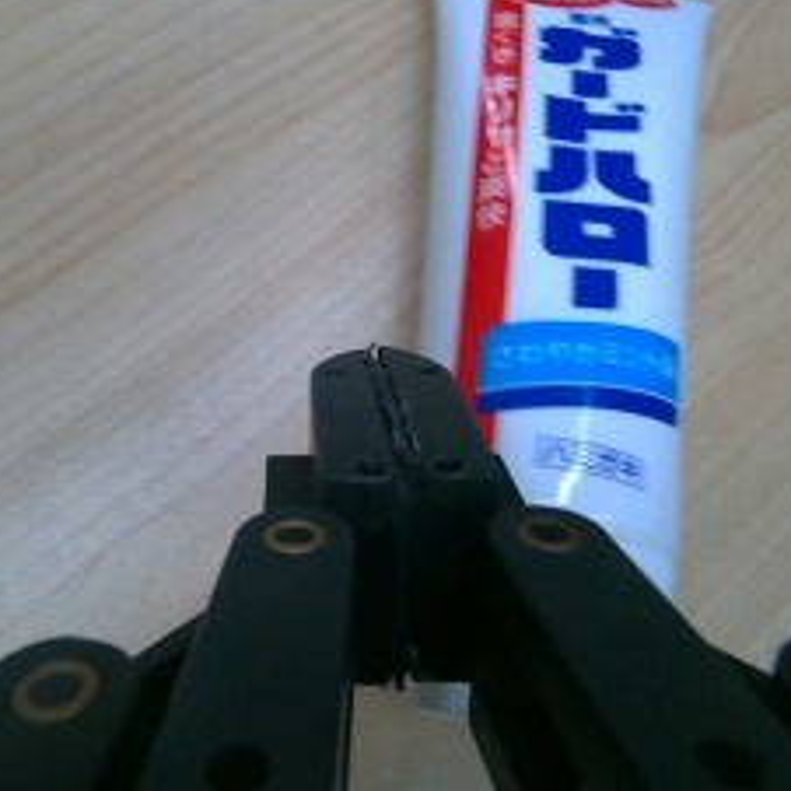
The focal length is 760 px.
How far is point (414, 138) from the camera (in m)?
0.161
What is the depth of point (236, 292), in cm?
14.7
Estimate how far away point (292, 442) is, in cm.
13.8
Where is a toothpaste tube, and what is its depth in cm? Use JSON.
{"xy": [568, 50], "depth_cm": 14.4}
